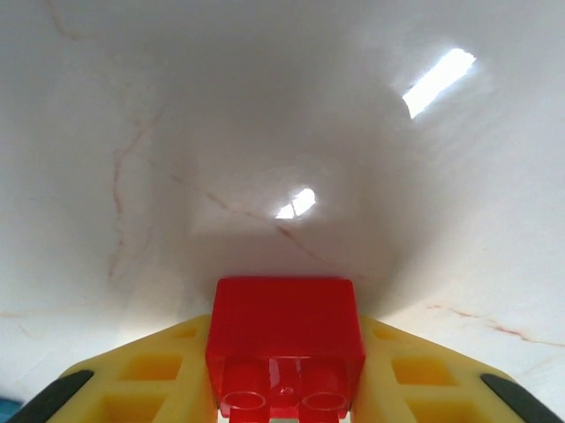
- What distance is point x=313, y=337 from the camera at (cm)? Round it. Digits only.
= 7
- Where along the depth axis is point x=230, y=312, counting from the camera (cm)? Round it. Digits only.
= 8
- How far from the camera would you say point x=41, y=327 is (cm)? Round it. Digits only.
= 10
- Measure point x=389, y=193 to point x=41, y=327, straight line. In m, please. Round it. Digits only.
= 0.10
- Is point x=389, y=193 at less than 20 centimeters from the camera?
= yes
